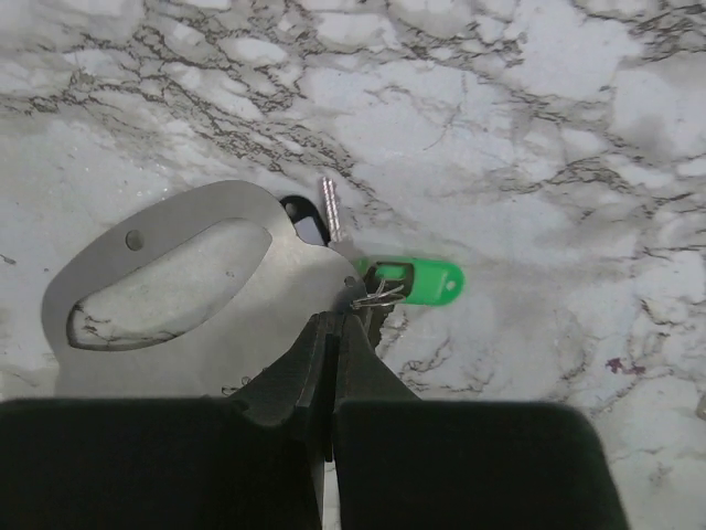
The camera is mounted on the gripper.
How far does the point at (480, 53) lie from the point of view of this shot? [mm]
About 190 mm
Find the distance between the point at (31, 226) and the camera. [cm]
About 17.8 cm
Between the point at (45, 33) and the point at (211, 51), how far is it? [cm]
About 6.1 cm
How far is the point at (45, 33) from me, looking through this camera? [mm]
About 165 mm
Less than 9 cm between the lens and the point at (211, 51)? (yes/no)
No
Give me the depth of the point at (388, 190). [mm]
About 196 mm
